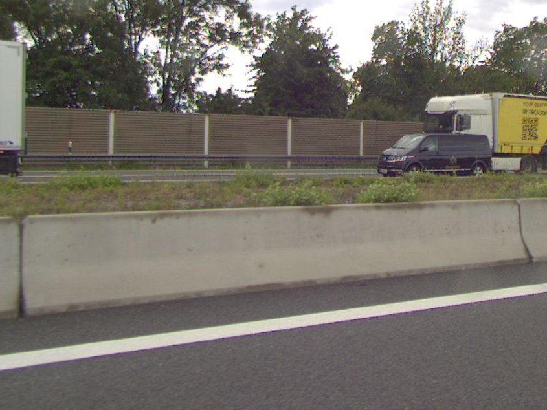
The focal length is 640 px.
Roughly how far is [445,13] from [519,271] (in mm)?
42955

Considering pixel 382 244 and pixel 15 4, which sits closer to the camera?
pixel 382 244

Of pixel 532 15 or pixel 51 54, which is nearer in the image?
pixel 51 54

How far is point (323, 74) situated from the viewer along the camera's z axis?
42.9 metres

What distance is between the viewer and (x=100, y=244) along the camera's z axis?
6.06m

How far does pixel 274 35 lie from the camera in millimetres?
38702

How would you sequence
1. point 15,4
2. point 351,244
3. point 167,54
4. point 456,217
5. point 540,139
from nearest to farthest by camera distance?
1. point 351,244
2. point 456,217
3. point 540,139
4. point 15,4
5. point 167,54

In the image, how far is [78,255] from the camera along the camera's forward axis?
5962 millimetres

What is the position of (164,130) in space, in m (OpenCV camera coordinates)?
(-5.71, -3.83, 34.00)

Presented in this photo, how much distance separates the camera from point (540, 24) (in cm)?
5468

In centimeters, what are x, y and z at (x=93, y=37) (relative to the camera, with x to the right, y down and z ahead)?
(-958, -862, 3446)

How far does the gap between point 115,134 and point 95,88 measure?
301 cm

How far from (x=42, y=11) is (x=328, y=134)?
17.1 meters

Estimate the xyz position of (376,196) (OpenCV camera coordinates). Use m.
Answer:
(1.23, -0.10, 7.54)

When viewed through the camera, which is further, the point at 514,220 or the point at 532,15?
the point at 532,15

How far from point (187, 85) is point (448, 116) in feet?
54.5

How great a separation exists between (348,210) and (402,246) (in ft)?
2.66

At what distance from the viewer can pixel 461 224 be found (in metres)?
7.91

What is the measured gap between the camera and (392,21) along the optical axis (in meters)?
47.8

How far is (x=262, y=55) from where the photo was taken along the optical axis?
3993 cm

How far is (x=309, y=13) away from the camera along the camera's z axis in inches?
1596

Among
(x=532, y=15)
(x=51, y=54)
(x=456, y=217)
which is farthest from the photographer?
(x=532, y=15)

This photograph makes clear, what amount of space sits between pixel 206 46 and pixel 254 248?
36.1 m
